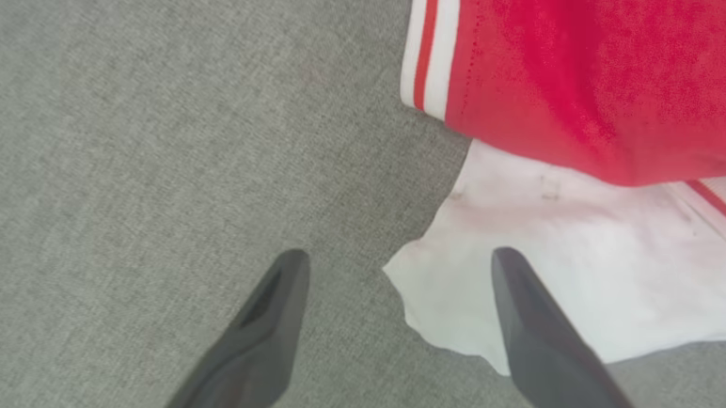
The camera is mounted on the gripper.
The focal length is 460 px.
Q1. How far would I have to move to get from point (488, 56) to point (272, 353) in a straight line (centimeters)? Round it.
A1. 10 cm.

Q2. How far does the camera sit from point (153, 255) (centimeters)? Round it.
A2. 18 cm.

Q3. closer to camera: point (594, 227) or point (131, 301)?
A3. Point (594, 227).

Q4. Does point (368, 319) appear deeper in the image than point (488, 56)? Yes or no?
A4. Yes.

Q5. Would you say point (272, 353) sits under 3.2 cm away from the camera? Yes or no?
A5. No.

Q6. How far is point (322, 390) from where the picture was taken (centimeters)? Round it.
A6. 16 cm.

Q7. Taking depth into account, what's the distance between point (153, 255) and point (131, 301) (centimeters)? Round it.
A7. 2 cm.

